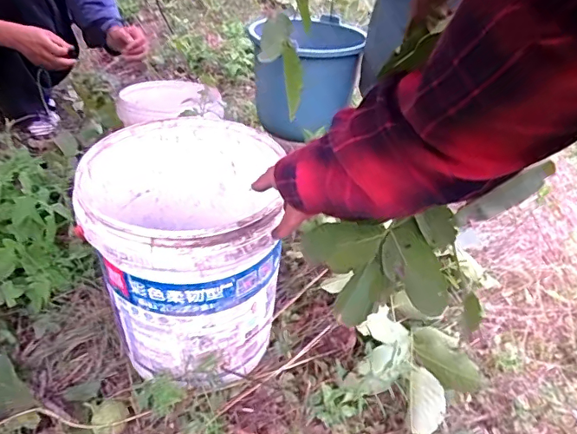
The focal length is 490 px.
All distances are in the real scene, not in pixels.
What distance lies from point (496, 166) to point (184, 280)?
1.492ft

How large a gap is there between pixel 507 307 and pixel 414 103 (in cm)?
85.1

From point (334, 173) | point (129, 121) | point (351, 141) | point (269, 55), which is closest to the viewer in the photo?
point (351, 141)

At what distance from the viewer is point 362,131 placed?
0.363 meters

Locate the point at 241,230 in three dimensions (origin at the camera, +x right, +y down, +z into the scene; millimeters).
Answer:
(-60, 17, 622)

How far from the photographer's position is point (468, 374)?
764 millimetres

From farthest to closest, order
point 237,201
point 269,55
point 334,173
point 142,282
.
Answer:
point 237,201, point 269,55, point 142,282, point 334,173

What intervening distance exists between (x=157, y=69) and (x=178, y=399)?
63.72 inches

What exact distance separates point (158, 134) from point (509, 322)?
0.756 meters

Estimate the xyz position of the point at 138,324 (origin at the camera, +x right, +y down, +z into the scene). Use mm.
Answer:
(-223, 159, 727)

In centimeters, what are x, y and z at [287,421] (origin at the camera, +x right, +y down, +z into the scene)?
(-0.2, 32.6, 78.1)

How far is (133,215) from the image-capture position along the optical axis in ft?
2.772

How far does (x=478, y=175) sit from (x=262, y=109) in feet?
3.363

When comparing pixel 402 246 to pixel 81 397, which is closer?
pixel 402 246

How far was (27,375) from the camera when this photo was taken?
2.615ft

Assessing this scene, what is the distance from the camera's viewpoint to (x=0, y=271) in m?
0.868

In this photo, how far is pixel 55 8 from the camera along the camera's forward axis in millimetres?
1417

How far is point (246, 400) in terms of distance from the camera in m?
0.804

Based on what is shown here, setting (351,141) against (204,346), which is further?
(204,346)

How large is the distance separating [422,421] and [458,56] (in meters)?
0.621

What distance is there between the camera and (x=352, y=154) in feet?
1.214

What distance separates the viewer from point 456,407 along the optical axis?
809mm
